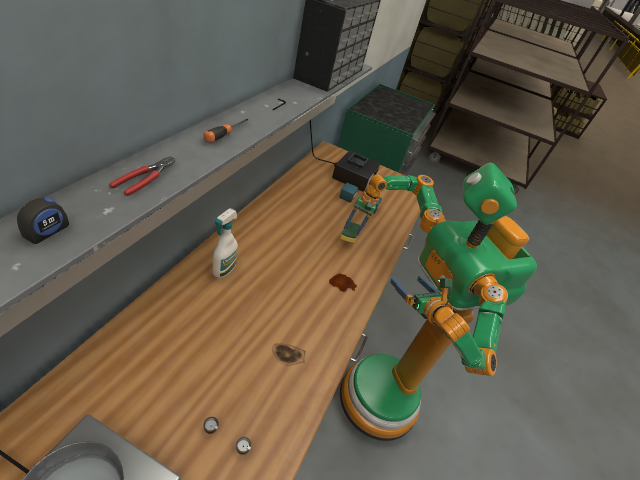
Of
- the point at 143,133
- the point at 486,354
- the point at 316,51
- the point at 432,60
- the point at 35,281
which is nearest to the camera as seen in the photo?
the point at 35,281

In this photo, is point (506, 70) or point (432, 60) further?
point (506, 70)

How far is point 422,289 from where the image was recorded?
9.105 feet

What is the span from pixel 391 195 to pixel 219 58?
46.03 inches

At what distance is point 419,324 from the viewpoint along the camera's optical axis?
252.6cm

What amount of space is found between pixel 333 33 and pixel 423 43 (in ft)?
11.101

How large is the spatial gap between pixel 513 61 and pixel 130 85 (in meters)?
3.756

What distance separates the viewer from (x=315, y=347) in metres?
1.236

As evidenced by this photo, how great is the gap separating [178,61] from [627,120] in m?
9.225

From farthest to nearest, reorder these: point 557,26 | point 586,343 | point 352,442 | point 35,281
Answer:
point 557,26 → point 586,343 → point 352,442 → point 35,281

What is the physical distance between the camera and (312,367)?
118.2 centimetres

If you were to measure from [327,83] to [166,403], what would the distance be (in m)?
1.243

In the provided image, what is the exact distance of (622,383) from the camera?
2.517m

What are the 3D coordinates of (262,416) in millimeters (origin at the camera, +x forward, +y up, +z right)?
(1043, -484, -158)

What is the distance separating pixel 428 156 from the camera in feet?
14.462

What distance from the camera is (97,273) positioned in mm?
1050

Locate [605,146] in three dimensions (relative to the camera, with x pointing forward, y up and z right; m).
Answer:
(5.981, 1.470, 4.488)

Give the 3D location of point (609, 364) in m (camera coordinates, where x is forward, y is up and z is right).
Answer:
(2.617, -0.857, 1.992)

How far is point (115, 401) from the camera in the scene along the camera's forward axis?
99.3 cm

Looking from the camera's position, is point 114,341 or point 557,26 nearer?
point 114,341

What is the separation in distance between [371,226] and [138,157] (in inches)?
42.87

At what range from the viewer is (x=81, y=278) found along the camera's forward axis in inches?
36.71

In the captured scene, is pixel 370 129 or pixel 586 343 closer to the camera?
pixel 370 129
